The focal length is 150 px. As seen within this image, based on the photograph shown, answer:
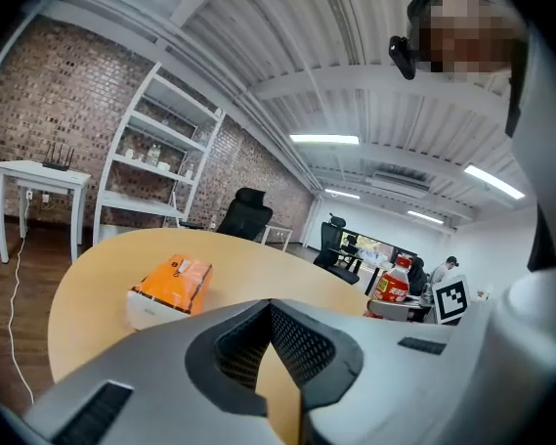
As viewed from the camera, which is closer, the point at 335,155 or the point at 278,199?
the point at 335,155

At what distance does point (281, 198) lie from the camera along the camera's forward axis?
408.7 cm

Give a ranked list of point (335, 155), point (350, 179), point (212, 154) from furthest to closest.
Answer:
1. point (350, 179)
2. point (335, 155)
3. point (212, 154)

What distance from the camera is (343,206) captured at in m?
5.004

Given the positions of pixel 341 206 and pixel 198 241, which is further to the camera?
pixel 341 206

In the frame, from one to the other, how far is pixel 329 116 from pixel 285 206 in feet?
8.815

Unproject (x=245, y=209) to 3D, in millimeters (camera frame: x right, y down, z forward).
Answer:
(-282, -112, 1273)

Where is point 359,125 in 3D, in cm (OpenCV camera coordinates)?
(138.2, -162.1, 207.7)

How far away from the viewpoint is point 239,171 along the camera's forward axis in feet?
8.650

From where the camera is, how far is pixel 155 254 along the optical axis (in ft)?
1.120

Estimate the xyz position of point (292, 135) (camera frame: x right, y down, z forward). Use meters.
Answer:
(0.251, -1.420, 2.213)

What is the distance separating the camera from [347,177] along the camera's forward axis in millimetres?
3923

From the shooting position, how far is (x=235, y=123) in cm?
222.4

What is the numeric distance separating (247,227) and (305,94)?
216.6 cm

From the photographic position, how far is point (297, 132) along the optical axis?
9.652 feet

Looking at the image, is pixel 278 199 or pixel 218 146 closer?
pixel 218 146

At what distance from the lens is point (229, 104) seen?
1943 mm

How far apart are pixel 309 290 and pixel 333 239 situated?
1.615 meters

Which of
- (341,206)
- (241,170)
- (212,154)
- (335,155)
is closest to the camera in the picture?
(212,154)

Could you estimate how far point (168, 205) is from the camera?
5.358ft

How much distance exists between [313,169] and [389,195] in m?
2.482

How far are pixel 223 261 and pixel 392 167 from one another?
3.866 metres

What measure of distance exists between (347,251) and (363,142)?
2091 mm
